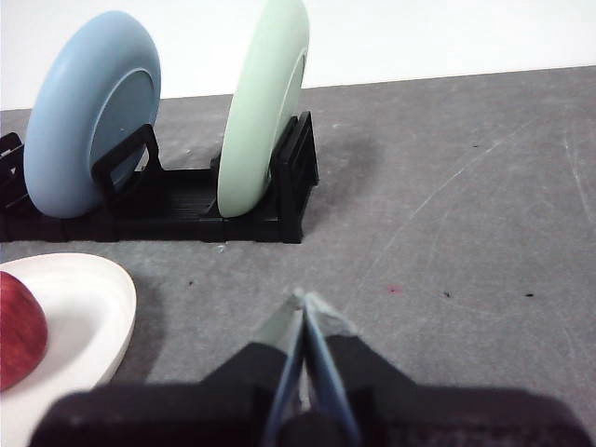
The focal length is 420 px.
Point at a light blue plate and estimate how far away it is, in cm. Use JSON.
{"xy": [98, 95], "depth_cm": 32.7}
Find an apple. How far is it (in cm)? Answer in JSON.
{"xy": [23, 326], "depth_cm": 25.7}
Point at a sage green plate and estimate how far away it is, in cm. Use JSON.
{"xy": [267, 92], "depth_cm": 28.0}
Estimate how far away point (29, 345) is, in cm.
26.1
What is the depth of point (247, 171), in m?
0.302
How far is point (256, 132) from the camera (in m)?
0.286
